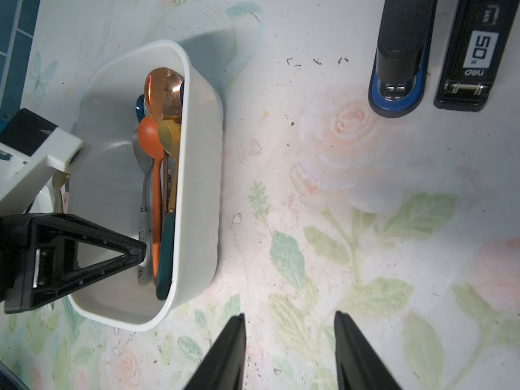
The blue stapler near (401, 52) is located 6.1 inches from the end effector's fingertips.
